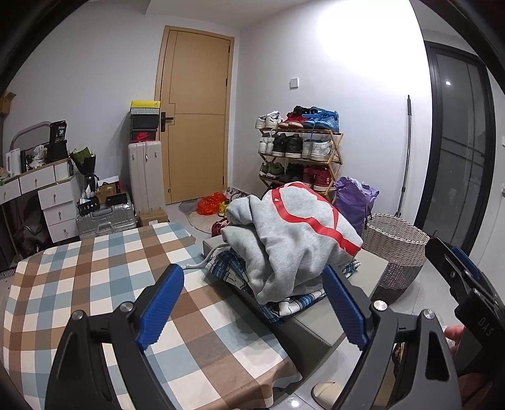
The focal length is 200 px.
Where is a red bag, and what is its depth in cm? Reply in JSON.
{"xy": [209, 204], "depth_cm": 174.8}
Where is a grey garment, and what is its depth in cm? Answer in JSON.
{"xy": [286, 256], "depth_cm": 23.3}
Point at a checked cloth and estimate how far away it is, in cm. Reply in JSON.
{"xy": [214, 358], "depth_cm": 21.6}
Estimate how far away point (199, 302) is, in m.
0.318
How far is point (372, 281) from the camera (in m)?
0.312
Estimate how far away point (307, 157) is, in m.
1.275
